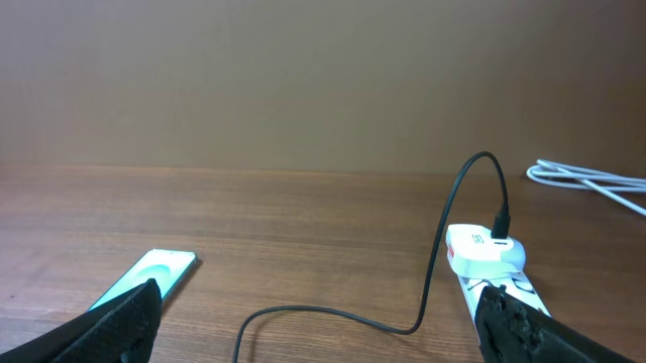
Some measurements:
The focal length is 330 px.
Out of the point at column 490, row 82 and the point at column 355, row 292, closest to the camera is the point at column 355, row 292.
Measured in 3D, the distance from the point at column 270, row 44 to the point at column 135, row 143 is 0.348 meters.
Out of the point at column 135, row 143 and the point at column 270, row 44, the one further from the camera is the point at column 135, row 143.
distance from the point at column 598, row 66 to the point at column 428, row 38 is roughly 0.274 meters
